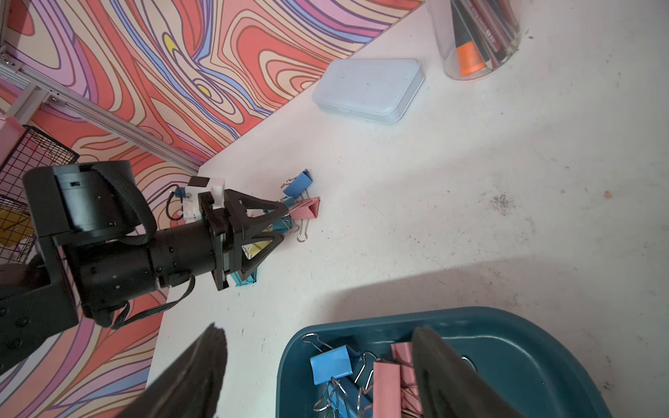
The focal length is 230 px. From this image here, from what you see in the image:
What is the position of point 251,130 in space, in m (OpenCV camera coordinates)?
(-0.199, -0.199, 0.641)

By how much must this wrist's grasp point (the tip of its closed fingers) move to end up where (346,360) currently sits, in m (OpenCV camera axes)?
(0.023, 0.100, 0.154)

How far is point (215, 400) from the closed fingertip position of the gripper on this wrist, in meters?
0.04

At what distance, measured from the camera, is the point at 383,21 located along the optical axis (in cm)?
45.7

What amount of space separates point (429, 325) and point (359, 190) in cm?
19.3

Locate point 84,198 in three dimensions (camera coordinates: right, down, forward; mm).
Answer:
(-201, -8, 196)

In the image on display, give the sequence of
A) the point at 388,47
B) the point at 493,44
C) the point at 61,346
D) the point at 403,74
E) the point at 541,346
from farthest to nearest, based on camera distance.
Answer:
the point at 61,346 → the point at 388,47 → the point at 403,74 → the point at 493,44 → the point at 541,346

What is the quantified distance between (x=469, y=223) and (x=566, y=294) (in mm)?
90

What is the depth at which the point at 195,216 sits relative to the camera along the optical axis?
0.936 ft

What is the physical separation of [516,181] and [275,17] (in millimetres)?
488

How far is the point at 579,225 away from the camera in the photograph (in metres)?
0.20

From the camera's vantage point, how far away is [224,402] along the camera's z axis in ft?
1.19

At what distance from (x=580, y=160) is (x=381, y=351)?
0.855 ft

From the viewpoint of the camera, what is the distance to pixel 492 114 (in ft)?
0.92

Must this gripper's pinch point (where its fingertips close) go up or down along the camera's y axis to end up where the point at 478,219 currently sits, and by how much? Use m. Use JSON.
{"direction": "up", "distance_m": 0.040}

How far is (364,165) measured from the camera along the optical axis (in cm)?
36.9

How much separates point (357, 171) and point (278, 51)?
33.1 centimetres

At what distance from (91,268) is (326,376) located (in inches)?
9.70

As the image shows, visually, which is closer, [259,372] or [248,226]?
[248,226]

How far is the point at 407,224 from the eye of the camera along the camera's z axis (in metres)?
0.29

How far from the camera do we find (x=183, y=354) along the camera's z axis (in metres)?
0.08

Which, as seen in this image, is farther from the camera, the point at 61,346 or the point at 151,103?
the point at 151,103

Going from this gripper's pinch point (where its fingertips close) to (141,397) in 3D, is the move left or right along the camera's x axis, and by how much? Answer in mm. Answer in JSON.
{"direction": "left", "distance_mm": 49}

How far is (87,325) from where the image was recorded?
0.51 metres

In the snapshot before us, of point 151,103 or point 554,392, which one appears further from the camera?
point 151,103

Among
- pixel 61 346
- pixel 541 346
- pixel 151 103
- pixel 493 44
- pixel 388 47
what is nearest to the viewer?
pixel 541 346

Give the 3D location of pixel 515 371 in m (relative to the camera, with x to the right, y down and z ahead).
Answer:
(0.157, 0.124, 0.191)
